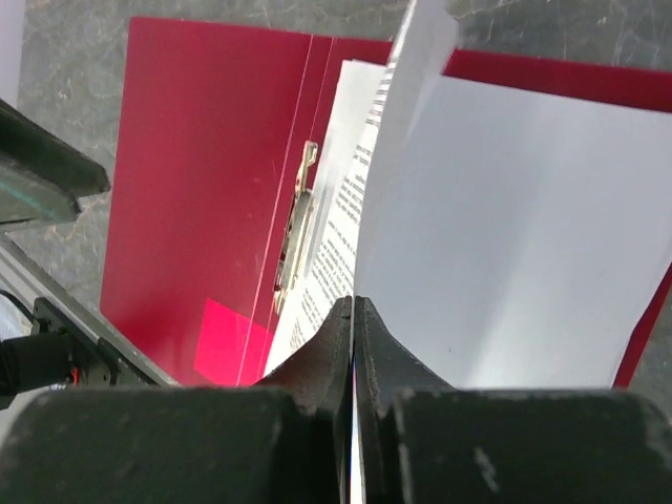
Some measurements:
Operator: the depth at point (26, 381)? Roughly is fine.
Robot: approximately 20 inches
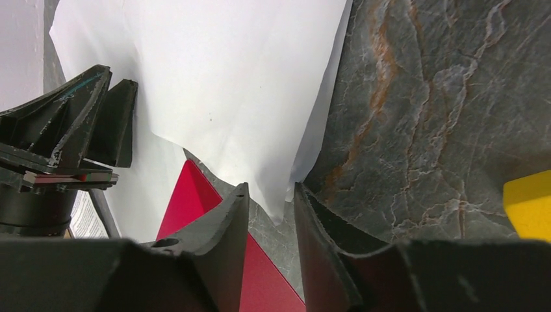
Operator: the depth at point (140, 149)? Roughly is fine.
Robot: approximately 11 inches
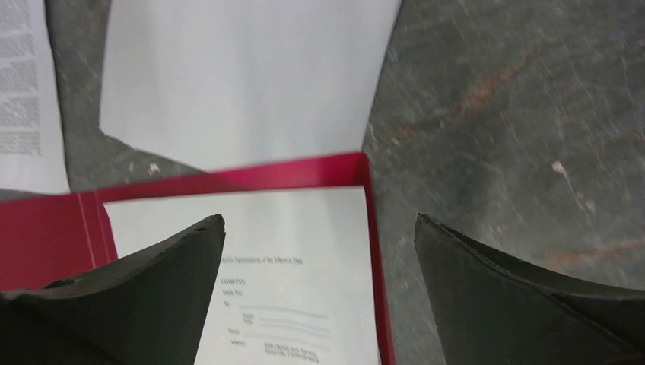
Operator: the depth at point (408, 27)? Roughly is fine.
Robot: approximately 7 inches
